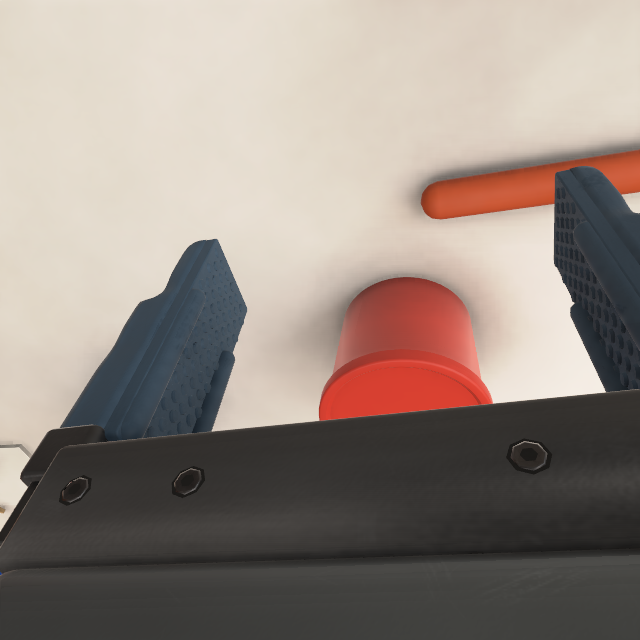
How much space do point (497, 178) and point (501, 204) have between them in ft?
0.047

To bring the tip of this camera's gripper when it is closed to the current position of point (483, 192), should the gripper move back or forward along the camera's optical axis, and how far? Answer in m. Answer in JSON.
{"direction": "forward", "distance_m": 0.129}

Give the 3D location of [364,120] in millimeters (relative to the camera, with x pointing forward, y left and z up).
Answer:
(285, -25, 112)

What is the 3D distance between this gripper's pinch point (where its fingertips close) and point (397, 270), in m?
0.196

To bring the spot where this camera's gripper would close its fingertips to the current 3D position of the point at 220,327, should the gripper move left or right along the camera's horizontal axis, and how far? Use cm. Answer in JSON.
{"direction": "left", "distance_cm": 4.7}

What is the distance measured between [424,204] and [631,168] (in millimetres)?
106

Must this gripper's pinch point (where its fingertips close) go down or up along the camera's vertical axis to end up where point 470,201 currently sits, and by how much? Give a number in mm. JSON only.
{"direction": "up", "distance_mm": 45}

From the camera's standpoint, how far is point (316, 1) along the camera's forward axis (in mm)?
252

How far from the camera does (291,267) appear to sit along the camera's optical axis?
35.5 centimetres

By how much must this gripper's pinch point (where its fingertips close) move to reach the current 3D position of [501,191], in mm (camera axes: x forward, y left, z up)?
(127, -81, 49)

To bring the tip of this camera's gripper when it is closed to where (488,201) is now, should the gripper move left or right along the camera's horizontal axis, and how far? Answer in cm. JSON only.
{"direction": "right", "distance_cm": 7.5}

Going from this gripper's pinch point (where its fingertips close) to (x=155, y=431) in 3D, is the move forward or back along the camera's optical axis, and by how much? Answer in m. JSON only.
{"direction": "back", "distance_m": 0.044}

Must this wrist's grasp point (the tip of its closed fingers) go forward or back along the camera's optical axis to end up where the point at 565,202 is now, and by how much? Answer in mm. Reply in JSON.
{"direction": "back", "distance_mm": 25}

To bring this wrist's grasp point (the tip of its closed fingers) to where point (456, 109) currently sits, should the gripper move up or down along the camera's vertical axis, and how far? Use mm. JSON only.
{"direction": "up", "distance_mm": 93}

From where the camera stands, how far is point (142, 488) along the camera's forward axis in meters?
0.069

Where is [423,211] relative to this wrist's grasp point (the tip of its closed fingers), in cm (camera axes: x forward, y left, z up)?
(16.3, -4.6, 4.6)

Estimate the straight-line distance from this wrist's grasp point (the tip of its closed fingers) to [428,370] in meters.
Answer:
0.142

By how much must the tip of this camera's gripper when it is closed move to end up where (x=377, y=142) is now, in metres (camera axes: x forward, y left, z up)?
(0.141, -0.015, 0.081)

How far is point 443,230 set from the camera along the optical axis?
0.321 m
